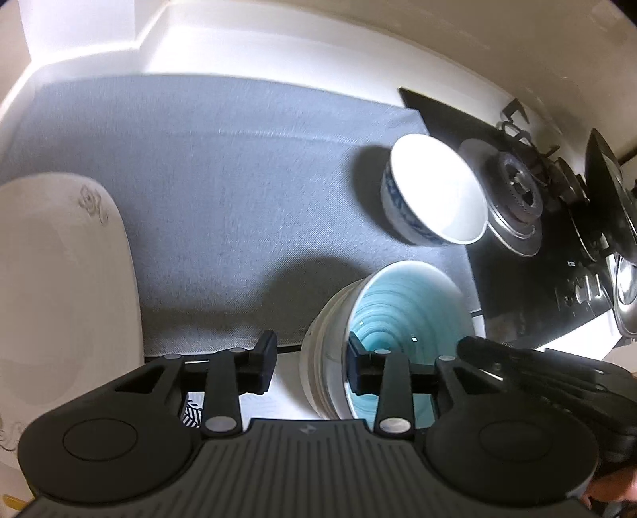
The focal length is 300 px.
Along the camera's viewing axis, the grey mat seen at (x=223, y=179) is 9.7 inches out.
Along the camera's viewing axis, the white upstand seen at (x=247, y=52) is 12.7 inches out.
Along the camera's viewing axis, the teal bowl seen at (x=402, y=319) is 7.7 inches out.
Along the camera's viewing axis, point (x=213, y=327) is 8.1 inches out.
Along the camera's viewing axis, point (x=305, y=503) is 1.5 inches out.
